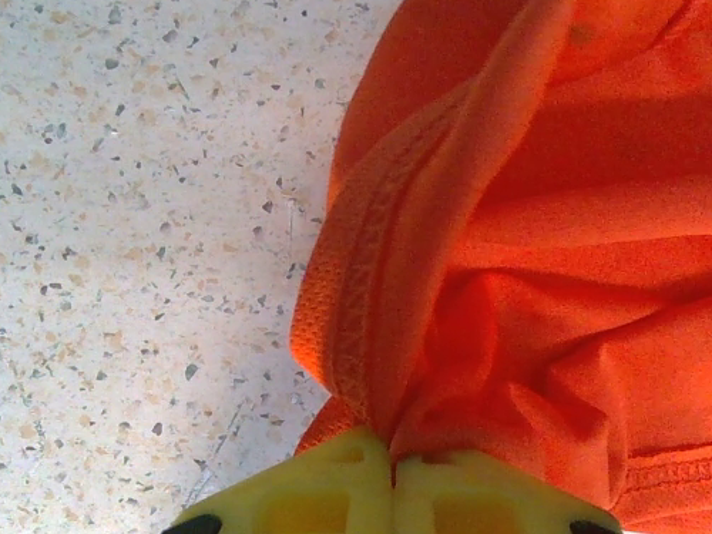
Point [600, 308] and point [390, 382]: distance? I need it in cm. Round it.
8
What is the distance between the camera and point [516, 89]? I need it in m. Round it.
0.10
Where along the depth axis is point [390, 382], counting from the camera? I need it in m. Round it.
0.09
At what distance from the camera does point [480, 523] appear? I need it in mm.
71
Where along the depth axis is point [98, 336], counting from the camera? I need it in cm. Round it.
15
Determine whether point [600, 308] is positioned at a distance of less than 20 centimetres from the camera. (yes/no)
yes
